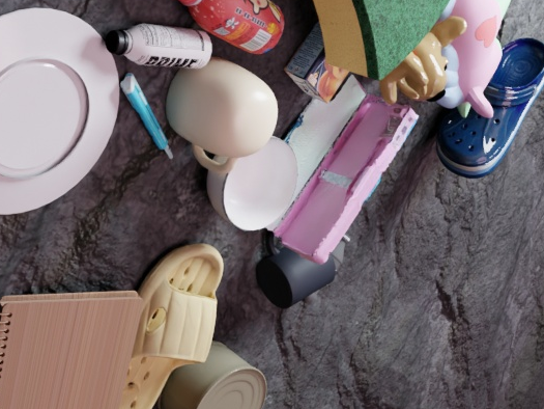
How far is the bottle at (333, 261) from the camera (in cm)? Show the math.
Edge pixels: (346, 234), (312, 292)
Real size across the line of sight: about 9.3 cm
Size in pixels = sqrt((346 - 312)^2 + (292 - 234)^2) = 67 px
Focal length: about 950 px
Depth = focal length * real size / size in pixels = 950 * 9.3 / 67 = 131.9 cm
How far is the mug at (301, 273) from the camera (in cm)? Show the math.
Edge pixels: (257, 262), (331, 282)
Real size across the line of sight: about 10.0 cm
Size in pixels = sqrt((331 - 257)^2 + (282 - 262)^2) = 77 px
Depth = focal length * real size / size in pixels = 950 * 10.0 / 77 = 123.4 cm
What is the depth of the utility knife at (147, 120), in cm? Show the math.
Edge pixels: (126, 73), (170, 159)
Real size across the line of sight: about 10.2 cm
Size in pixels = sqrt((170 - 126)^2 + (159 - 73)^2) = 97 px
Depth = focal length * real size / size in pixels = 950 * 10.2 / 97 = 99.9 cm
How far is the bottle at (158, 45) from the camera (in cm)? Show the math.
Edge pixels: (103, 40), (212, 52)
Real size across the line of sight: about 11.0 cm
Size in pixels = sqrt((212 - 103)^2 + (52 - 40)^2) = 110 px
Depth = focal length * real size / size in pixels = 950 * 11.0 / 110 = 95.0 cm
